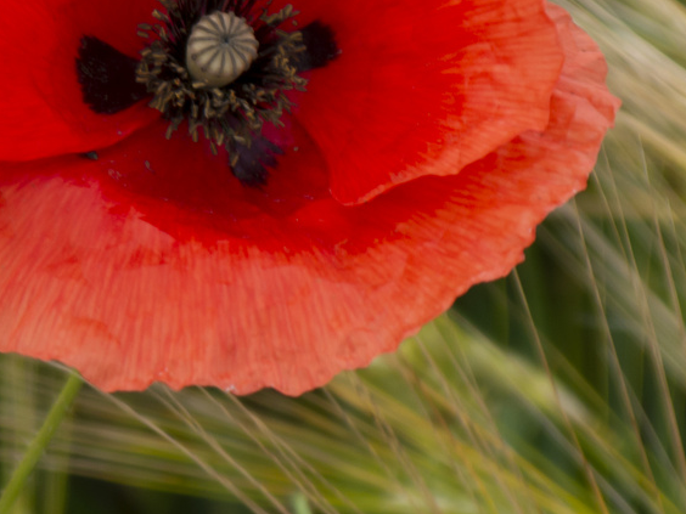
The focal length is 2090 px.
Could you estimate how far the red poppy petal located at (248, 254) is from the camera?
~19.6 centimeters
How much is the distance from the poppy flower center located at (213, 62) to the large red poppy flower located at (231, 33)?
~0.4 centimeters
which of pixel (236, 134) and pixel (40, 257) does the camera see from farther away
pixel (236, 134)
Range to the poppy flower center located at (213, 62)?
~21.3 centimeters
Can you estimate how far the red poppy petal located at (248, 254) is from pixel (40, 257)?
~2.0 centimeters
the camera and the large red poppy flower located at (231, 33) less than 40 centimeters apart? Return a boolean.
true
